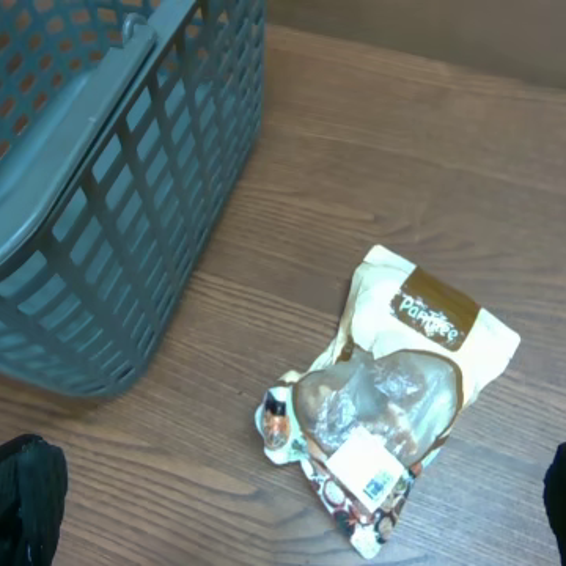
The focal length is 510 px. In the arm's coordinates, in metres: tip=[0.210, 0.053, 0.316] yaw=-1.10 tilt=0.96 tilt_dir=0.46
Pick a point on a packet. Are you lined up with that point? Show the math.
Packet: at (356, 417)
Going straight down, the gripper lands at: (294, 541)
Offset right in the image ~ 0.046 m
Offset up in the image ~ 0.083 m
Image right, in the arm's axes = (cos(yaw), sin(yaw)) = (cos(-1.10), sin(-1.10)) = (0.454, -0.891)
Image up, in the arm's axes = (-sin(yaw), cos(yaw)) = (0.891, 0.454)
Move = offset right * image right + offset up * image up = 0.046 * (0.454, -0.891) + 0.083 * (0.891, 0.454) = (0.095, -0.003) m
New position = tip + move = (0.210, 0.053) + (0.095, -0.003) = (0.305, 0.050) m
Distance to move = sqrt(0.095**2 + (-0.003)**2) = 0.095 m
Lined up (within 0.02 m)? 0.095 >= 0.02, so no
